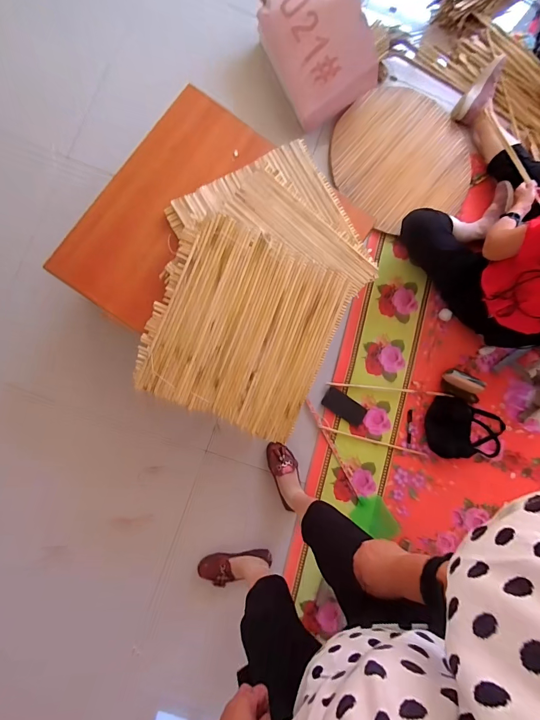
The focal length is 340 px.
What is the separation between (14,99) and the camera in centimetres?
119.1

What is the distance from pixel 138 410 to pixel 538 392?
1.50m

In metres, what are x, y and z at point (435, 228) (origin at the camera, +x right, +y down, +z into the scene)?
(0.556, -0.442, 1.154)

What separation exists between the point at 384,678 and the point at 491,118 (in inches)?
67.22

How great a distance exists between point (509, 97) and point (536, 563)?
1.87 meters

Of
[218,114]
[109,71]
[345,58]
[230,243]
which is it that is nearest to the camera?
[230,243]

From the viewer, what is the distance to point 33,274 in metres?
1.36

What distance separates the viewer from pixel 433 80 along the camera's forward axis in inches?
57.19

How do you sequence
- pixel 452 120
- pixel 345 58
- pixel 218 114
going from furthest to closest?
pixel 452 120 → pixel 345 58 → pixel 218 114

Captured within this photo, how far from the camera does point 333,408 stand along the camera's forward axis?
50.25 inches

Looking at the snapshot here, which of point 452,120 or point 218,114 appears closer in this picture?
point 218,114

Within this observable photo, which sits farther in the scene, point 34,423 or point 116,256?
point 34,423

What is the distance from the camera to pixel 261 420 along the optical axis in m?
0.97

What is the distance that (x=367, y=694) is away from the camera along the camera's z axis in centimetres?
22.1

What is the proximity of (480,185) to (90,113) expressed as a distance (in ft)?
5.38

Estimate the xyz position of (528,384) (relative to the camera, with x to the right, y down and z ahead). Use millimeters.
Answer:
(992, 95, 1316)

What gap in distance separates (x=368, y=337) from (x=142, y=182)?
922mm

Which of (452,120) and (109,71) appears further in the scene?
(109,71)

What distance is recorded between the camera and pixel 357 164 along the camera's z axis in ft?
4.41

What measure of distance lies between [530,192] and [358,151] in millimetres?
622

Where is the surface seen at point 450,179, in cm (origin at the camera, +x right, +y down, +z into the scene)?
(71.3, -71.5, 135.6)

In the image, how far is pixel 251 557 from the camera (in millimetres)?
1154

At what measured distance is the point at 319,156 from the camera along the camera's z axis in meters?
1.32
